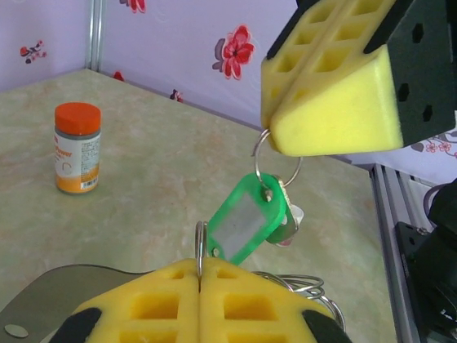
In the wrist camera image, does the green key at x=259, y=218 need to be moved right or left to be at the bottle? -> left
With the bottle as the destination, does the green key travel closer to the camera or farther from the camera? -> farther
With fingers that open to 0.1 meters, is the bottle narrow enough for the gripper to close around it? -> yes
